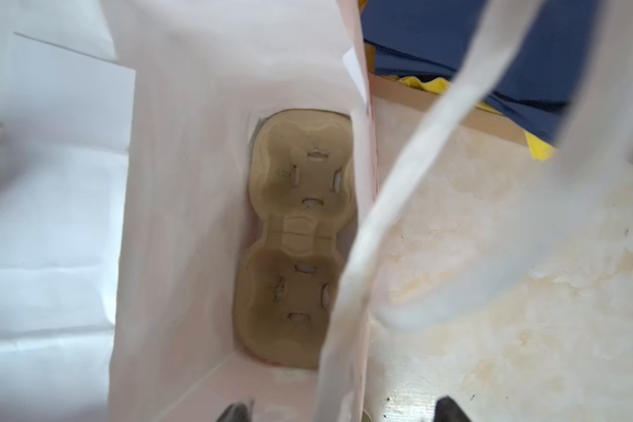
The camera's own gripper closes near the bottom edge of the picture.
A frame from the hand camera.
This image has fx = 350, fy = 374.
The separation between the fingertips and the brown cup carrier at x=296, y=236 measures 233 mm.
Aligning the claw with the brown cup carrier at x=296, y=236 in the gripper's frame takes 38 mm left and 70 mm down.
